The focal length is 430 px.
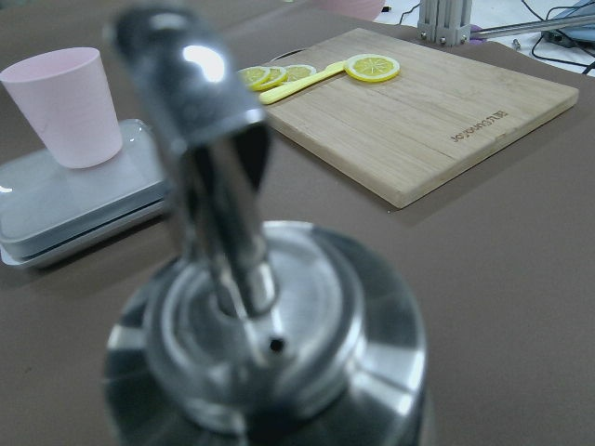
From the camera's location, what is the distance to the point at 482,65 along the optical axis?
0.487 m

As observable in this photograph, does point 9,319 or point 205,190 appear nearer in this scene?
point 205,190

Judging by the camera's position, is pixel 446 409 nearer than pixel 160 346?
No

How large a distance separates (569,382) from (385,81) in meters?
0.361

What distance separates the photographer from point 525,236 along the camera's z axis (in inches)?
11.90

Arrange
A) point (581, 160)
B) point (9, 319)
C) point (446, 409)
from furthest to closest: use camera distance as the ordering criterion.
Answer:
1. point (581, 160)
2. point (9, 319)
3. point (446, 409)

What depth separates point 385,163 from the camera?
14.36 inches

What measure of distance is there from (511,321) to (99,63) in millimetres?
352

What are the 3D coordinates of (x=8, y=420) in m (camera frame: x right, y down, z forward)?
(-0.166, 0.114, 0.245)

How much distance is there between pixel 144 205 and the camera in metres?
0.352

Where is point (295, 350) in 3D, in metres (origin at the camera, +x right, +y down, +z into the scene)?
(-0.001, 0.034, 0.113)

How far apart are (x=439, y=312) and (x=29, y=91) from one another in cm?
32.7

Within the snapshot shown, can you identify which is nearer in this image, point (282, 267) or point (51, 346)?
point (282, 267)

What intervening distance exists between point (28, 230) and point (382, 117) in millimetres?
322

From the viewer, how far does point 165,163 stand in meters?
0.094

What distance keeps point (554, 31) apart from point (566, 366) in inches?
31.37

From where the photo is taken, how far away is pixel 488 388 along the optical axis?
224 millimetres

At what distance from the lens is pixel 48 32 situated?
3.112ft

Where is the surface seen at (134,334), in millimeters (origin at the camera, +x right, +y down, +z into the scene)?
(-50, 35, 132)

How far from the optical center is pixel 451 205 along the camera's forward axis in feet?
1.103

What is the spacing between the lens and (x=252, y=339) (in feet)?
0.380

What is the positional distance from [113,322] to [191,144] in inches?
9.55

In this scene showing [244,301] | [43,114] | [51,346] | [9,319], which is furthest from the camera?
[43,114]
